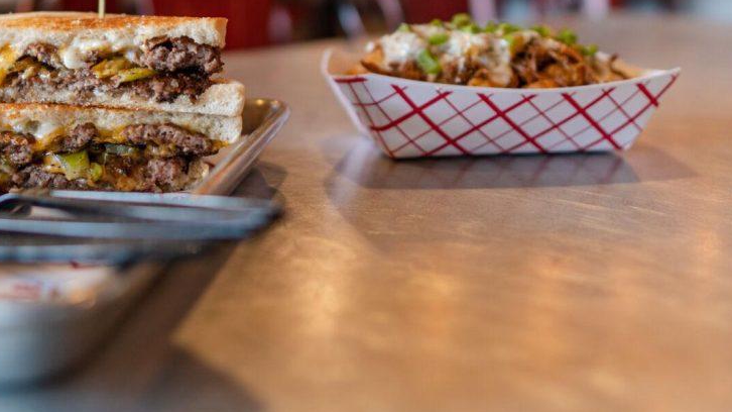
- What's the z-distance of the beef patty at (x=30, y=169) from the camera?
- 0.503 m
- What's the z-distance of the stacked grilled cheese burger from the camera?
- 0.528 m
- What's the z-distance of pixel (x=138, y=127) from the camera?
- 0.507 m
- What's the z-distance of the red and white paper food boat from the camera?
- 0.556 m
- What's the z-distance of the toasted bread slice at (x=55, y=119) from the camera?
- 0.501 m
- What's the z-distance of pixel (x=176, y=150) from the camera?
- 0.513 m
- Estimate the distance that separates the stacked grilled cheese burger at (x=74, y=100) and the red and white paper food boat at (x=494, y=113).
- 0.170 m
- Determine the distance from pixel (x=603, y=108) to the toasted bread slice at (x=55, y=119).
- 0.225 m
